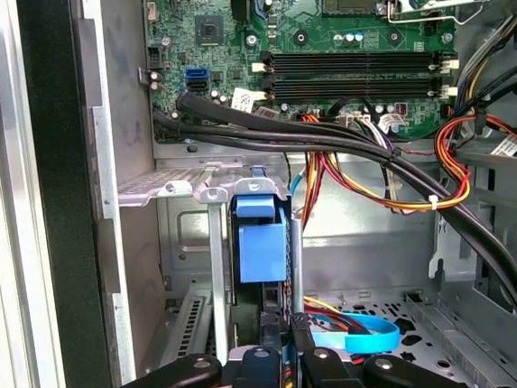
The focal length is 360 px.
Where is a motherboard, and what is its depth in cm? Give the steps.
Pixel: (300, 38)
Edge pixels: (147, 51), (453, 51)
Size in pixels = 453 - 147 = 306 px
Real size ~ 24.1 cm
Distance from the camera = focal length * real size / size in pixels = 360 * 24.1 / 306 = 28.4 cm
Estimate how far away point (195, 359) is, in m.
0.104
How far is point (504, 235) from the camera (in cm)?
30.2
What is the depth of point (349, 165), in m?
0.318
